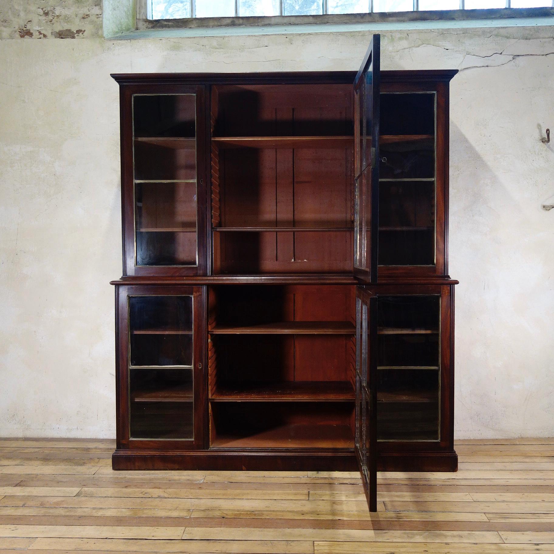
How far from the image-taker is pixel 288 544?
1.99m

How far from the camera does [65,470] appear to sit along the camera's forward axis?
2.71 meters

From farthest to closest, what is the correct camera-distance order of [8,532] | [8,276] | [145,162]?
1. [8,276]
2. [145,162]
3. [8,532]

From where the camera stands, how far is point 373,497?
6.73 feet

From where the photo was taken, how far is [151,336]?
2684 mm

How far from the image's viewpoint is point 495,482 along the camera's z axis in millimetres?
2520

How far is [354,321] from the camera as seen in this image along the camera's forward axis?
2908 mm

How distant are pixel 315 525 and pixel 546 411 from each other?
1970mm

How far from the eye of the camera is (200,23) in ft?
10.6

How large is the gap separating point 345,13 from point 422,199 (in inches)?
61.5

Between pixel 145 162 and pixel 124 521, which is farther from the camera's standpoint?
pixel 145 162

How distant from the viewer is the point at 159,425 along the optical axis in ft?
8.87

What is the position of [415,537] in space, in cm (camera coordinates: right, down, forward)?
(62, 117, 203)

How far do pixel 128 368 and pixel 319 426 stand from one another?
1.31m

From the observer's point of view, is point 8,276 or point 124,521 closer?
point 124,521

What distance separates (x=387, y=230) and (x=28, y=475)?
100 inches

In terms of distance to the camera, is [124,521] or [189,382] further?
[189,382]

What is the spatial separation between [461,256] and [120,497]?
2.56 meters

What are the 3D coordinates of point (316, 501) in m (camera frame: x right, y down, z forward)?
(0.21, 1.16, 2.33)

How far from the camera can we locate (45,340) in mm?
3178

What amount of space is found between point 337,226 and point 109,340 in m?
1.77

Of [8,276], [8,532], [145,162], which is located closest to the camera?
[8,532]

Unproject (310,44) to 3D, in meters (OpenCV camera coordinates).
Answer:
(0.23, -1.57, 3.06)
